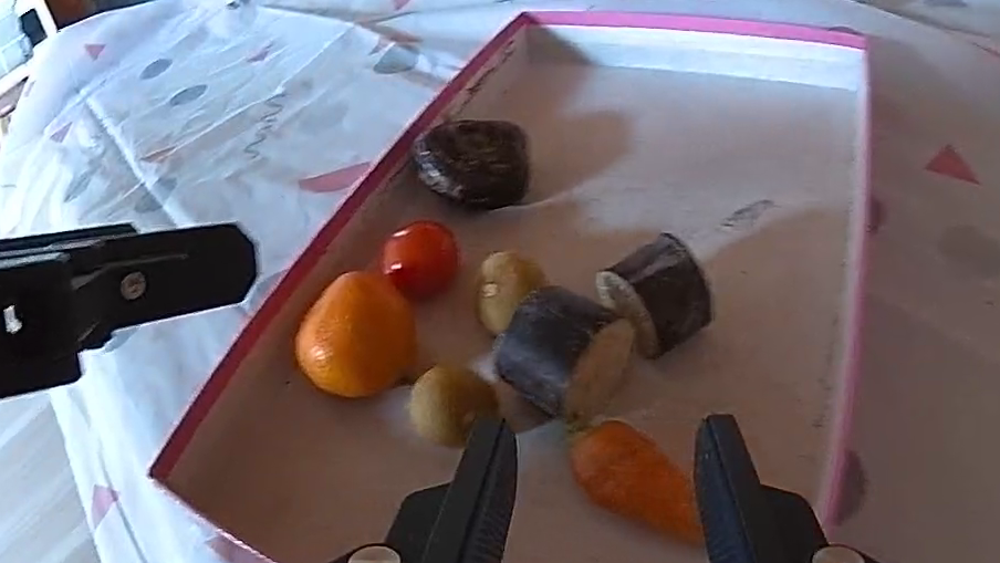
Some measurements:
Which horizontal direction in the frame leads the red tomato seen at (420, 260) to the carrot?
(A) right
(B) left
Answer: A
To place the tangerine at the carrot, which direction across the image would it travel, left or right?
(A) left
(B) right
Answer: B
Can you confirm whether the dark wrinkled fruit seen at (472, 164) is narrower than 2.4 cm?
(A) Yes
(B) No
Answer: B
